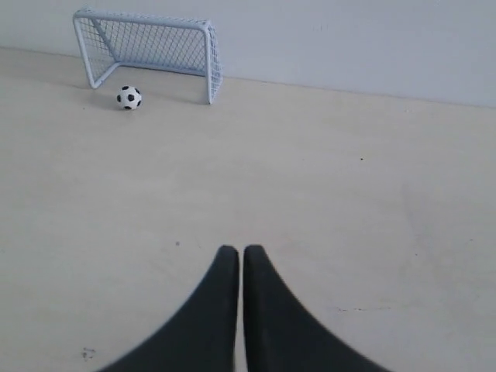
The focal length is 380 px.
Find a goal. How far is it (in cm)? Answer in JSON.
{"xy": [148, 47], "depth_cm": 63.9}
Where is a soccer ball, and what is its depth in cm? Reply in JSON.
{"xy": [129, 98], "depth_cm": 57.3}
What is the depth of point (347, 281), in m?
0.380
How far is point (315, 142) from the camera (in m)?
0.536
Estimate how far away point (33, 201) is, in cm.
44.3
